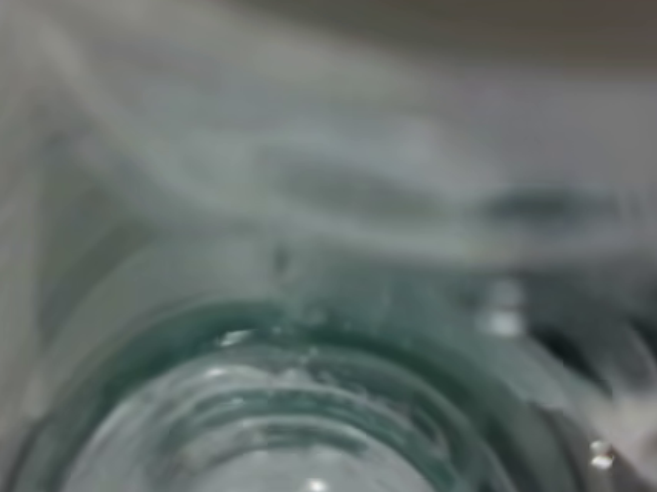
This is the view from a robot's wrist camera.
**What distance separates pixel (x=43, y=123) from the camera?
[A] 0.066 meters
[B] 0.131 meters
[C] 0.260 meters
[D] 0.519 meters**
[C] 0.260 meters

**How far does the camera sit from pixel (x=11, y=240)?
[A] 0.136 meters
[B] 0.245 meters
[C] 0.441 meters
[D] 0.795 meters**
[B] 0.245 meters

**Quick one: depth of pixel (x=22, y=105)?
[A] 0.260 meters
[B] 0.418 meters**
[A] 0.260 meters

